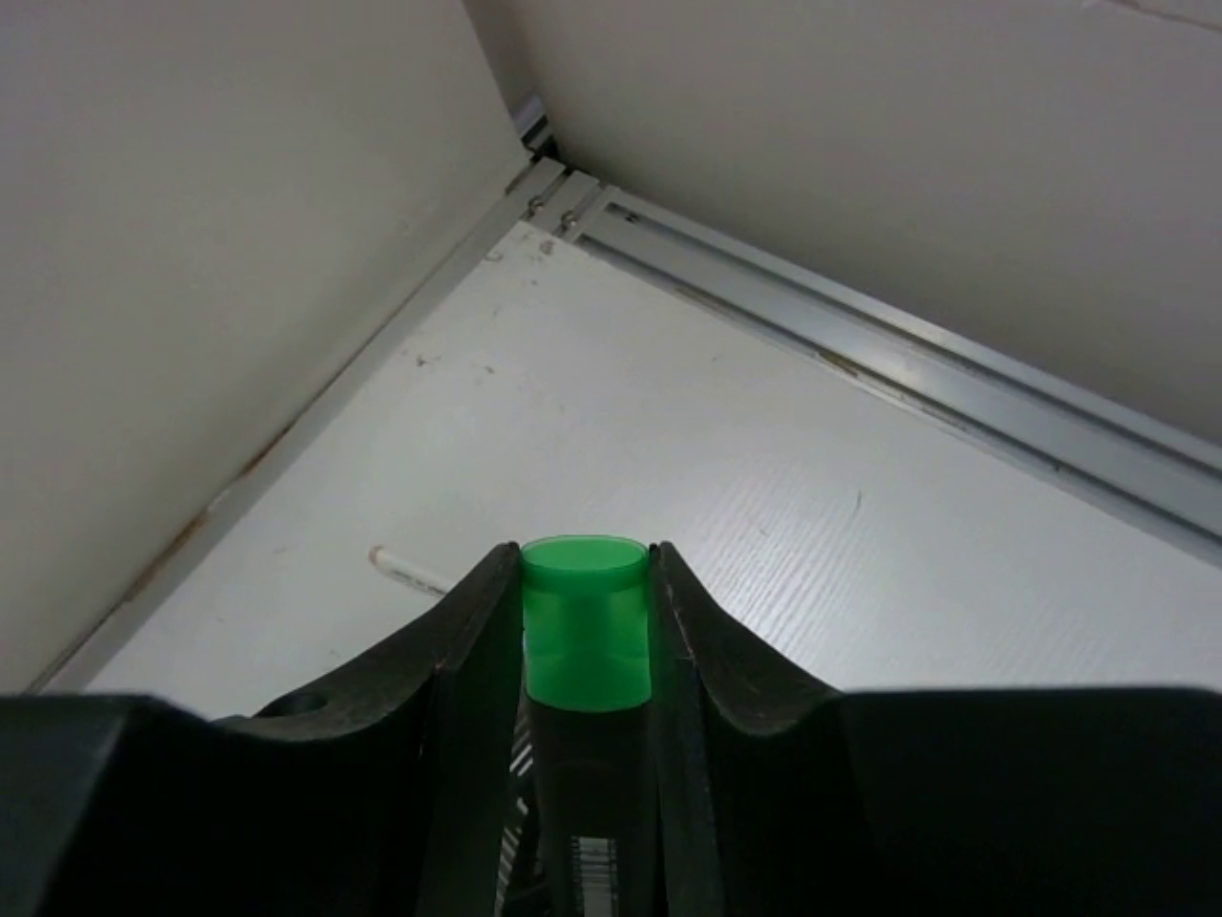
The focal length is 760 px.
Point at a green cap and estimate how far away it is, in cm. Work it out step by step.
Position in the image: (583, 581)
Edge pixels: (584, 537), (587, 711)
Size in pixels = √((587 - 584)² + (711 - 537)²) = 174 px
Actual size ≈ 3.4 cm
Distance from the camera = focal length · actual size / size in pixels = 760 · 3.4 / 174 = 14.9 cm
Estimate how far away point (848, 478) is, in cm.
35.4
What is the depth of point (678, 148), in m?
0.436
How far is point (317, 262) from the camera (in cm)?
41.8
